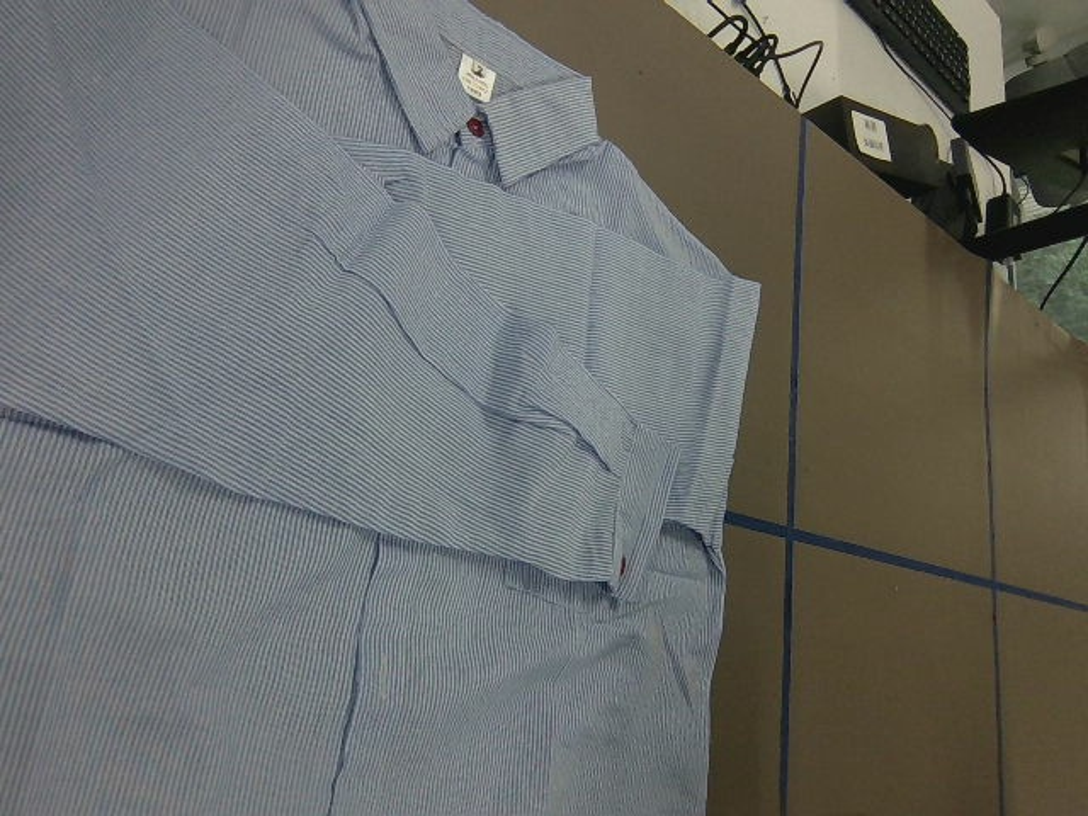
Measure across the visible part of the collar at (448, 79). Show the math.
Real size ≈ 14.8 cm
Opposite edges: (371, 31), (568, 154)
Size in pixels = √((568 − 371)² + (154 − 31)²) = 232 px
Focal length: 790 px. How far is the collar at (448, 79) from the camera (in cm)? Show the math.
Depth = focal length × real size / size in pixels = 790 × 14.8 / 232 = 50.4 cm
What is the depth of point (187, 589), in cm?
34.9
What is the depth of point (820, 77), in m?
1.001
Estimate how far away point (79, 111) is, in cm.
34.9
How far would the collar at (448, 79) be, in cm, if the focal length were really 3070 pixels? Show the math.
Depth = focal length × real size / size in pixels = 3070 × 14.8 / 232 = 195.8 cm
